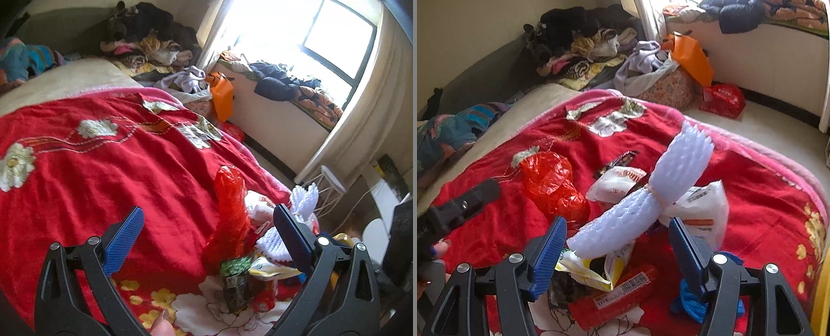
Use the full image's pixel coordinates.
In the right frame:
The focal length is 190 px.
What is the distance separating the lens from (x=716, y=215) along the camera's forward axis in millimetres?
152

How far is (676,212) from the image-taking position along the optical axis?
17.0 centimetres

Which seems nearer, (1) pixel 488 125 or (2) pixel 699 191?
(2) pixel 699 191

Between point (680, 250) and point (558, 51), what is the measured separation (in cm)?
165.0

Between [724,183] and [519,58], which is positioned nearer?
[724,183]

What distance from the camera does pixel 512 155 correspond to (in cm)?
52.1

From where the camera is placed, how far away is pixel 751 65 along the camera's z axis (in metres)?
1.020

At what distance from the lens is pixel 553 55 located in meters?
1.303

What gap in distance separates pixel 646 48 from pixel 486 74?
1603 millimetres

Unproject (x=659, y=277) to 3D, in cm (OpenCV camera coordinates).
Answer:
(3.9, 11.4, 17.7)

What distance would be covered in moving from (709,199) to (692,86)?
1.398m

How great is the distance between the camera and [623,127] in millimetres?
417

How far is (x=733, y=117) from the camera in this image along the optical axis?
1.149 m

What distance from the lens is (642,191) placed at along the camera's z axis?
0.156 m

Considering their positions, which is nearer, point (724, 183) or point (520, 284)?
point (520, 284)

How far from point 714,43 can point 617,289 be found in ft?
5.326

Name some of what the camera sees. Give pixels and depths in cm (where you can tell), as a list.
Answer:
- white foam netting (638, 205): 14.8 cm
- yellow bin (824, 268)

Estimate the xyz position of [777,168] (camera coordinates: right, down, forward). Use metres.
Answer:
(0.235, 0.000, 0.224)
